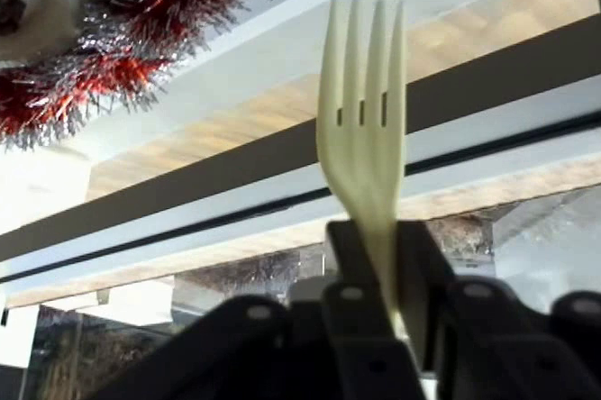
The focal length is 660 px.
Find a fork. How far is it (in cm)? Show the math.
Pixel: (362, 90)
Edges: (320, 161), (403, 163)
Apparent size = sqrt((403 - 320)^2 + (163 - 161)^2) = 83 px
True size ≈ 2.1 cm
Distance from the camera = focal length * true size / apparent size = 660 * 2.1 / 83 = 16.7 cm
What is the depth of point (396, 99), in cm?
17.6
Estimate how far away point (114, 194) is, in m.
0.734
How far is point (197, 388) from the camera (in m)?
0.099
